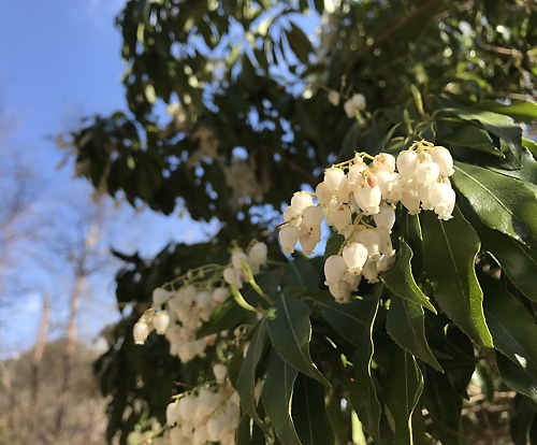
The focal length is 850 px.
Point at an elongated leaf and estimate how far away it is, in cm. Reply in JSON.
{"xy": [365, 382], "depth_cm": 21.3}
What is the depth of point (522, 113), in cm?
26.2
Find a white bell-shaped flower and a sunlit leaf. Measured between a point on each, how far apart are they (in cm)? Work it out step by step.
White bell-shaped flower: pixel (443, 200), depth ≈ 20.3 cm
Sunlit leaf: pixel (455, 272), depth ≈ 20.7 cm
Offset in the image plane ≈ 1.8 cm
Depth offset = 20.7 - 20.3 = 0.4 cm
Total distance = √(offset in the image plane² + depth offset²) = √(1.8² + 0.4²) = 1.8 cm
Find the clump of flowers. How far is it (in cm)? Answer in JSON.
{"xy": [367, 210], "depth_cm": 20.2}
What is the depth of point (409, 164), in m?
0.20
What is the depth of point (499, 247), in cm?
21.3
